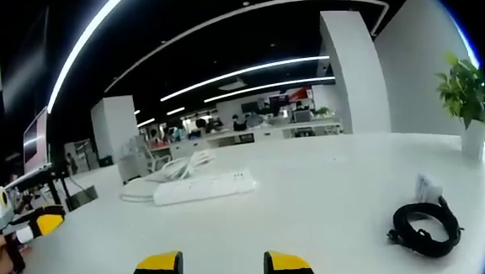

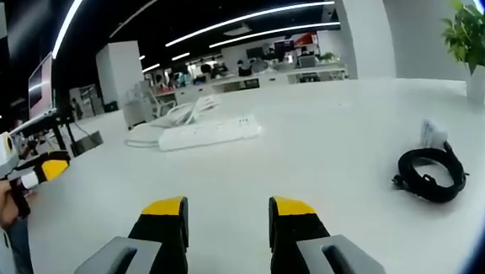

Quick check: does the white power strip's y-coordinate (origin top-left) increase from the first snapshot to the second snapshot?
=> No.
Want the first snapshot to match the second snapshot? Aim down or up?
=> Down.
